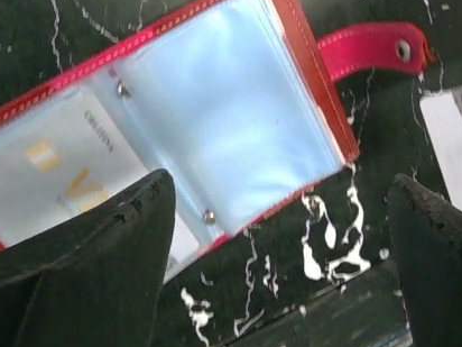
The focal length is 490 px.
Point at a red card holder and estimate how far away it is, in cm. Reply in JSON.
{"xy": [112, 101], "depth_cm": 18.4}
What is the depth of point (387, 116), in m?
0.25
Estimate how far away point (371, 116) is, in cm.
24.6
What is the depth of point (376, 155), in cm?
25.6
